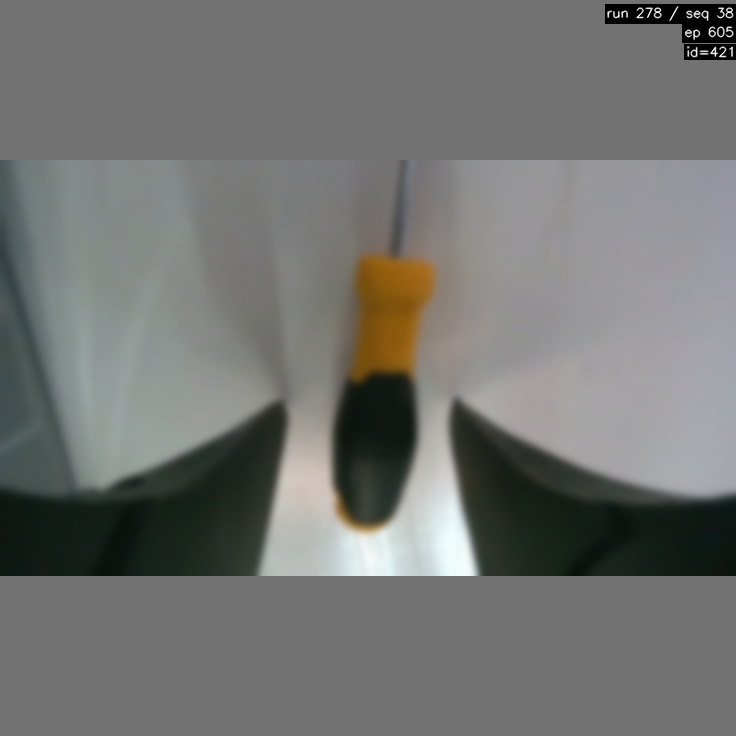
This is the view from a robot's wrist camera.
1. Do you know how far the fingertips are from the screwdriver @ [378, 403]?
Close to 2.4 cm.
